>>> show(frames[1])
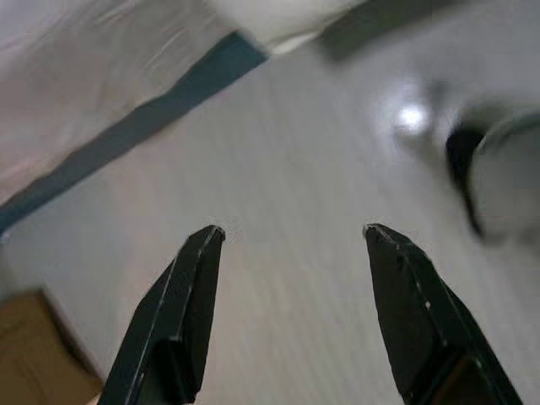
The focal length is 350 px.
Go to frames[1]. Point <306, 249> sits 79.9 centimetres from the camera.
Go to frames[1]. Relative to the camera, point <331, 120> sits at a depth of 72.6 centimetres.
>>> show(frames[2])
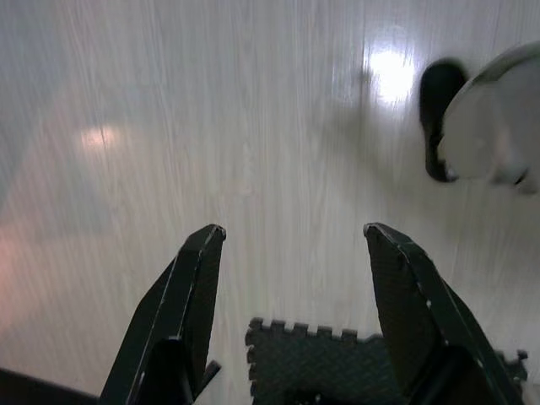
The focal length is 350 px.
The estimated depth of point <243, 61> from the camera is 64.1 centimetres.
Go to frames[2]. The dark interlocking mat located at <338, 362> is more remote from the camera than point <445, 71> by 23.8 centimetres.
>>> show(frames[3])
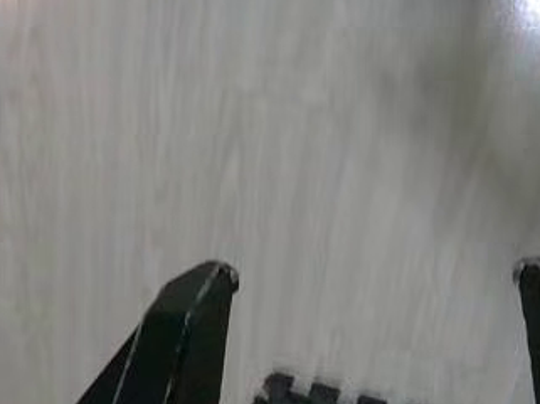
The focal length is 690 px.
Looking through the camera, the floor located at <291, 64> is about 65.3 centimetres away.
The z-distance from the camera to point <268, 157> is 69.1 centimetres.
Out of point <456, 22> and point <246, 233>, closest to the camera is point <456, 22>.
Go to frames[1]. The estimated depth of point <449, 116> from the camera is 62.4 centimetres.
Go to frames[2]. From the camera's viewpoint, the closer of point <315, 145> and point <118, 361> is point <118, 361>.
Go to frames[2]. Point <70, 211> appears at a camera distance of 87.0 centimetres.
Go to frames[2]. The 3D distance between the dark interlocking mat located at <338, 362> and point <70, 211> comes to 75.0 centimetres.
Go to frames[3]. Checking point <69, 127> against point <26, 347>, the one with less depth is point <69, 127>.
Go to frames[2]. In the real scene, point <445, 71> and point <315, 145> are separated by 24.7 centimetres, point to point.
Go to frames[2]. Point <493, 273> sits 64.9 centimetres from the camera.
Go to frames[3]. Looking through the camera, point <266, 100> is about 67.2 centimetres away.
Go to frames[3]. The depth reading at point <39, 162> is 76.7 centimetres.
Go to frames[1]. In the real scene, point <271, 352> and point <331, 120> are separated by 59.4 centimetres, point to point.
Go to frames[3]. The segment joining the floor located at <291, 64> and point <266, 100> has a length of 4.3 centimetres.
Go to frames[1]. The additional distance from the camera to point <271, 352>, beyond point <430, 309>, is 81.5 centimetres.
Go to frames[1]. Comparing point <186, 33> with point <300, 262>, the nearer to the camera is point <186, 33>.
